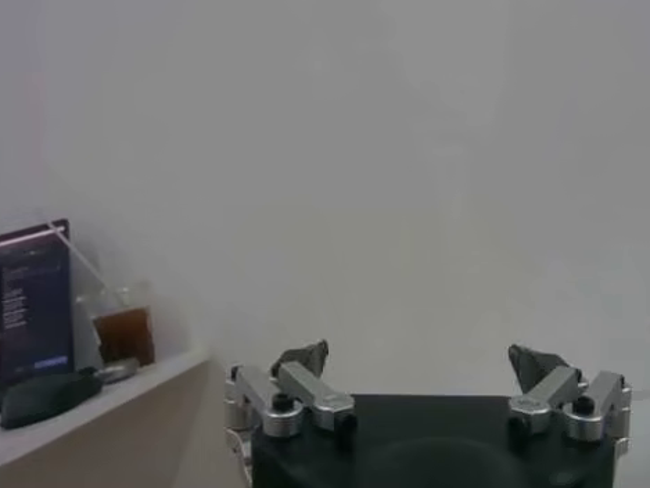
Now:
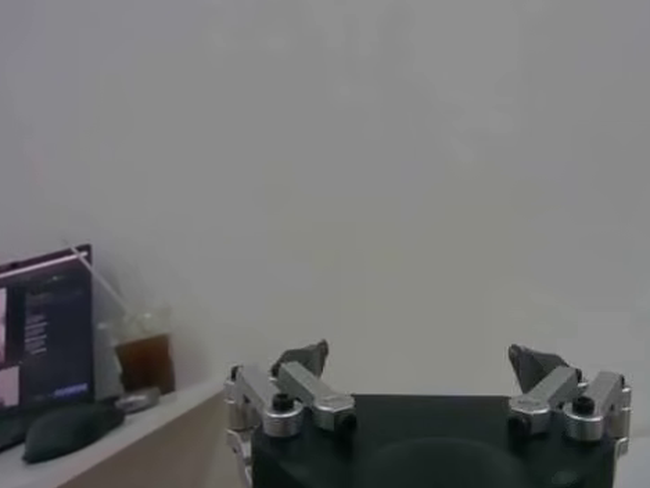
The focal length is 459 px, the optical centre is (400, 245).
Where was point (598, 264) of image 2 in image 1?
[567, 240]
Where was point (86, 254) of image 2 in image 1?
[63, 229]
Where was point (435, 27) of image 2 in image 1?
[412, 2]
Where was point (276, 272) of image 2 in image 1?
[253, 247]
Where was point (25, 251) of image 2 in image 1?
[1, 225]
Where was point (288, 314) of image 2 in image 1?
[266, 288]
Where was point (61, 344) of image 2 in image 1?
[40, 317]
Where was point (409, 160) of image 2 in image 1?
[385, 136]
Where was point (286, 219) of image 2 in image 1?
[263, 195]
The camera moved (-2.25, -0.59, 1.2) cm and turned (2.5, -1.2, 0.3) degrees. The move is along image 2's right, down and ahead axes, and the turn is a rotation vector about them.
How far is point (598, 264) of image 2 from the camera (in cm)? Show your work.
Match in image 1: (567, 240)
Lens distortion: small
With the camera's turn undone = (567, 240) rotated by (-2.5, 1.2, -0.3) degrees = (578, 259)
Shift in x = 578 - 598 = -20 px
Pixels from centre = 578 - 400 = 178 px
Depth = (focal length * move right - pixels from centre * move ahead) / shift = (459 * (-2.25) - 178 * 1.2) / (-20) = (-1032.75 - 213.6) / (-20) = -1246.35 / (-20) = 62.3 cm
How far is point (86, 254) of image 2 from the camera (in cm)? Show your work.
Match in image 1: (63, 229)
Lens distortion: small
With the camera's turn undone = (63, 229) rotated by (-2.5, 1.2, -0.3) degrees = (78, 251)
Shift in x = 78 - 86 = -8 px, too small to triangulate
Depth by eye ≈ 71.6 cm
